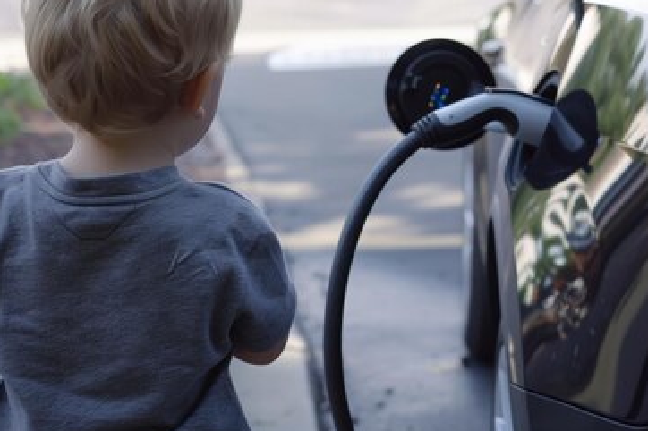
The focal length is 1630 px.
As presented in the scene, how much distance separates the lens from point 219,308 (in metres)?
2.11

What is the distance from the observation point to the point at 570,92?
108 inches

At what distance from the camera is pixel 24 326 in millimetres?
2120

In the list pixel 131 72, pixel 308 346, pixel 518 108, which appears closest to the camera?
pixel 131 72

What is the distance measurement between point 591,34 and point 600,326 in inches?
27.2

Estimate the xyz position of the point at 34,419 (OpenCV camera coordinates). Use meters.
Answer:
(-0.37, 0.26, 2.13)

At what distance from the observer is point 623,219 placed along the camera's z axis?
231 cm

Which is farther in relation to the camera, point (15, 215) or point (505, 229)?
point (505, 229)

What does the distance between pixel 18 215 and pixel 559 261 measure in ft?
2.88

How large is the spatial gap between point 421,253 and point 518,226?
12.9 feet

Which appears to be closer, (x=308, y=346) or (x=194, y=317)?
(x=194, y=317)

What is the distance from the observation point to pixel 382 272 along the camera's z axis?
6478mm

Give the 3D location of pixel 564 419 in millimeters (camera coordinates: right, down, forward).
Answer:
(350, 297, 2366)

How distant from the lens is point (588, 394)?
2309mm

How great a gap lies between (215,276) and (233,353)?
16 centimetres

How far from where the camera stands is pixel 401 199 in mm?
7790

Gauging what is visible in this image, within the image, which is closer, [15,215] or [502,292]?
[15,215]

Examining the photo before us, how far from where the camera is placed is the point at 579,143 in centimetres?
260

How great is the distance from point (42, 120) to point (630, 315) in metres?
7.49

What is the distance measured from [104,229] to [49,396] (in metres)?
0.23

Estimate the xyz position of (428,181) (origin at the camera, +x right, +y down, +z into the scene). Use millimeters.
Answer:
(527, -171, 8180)

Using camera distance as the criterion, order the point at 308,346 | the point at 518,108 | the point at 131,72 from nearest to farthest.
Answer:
the point at 131,72 < the point at 518,108 < the point at 308,346

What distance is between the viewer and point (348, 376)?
5245 millimetres
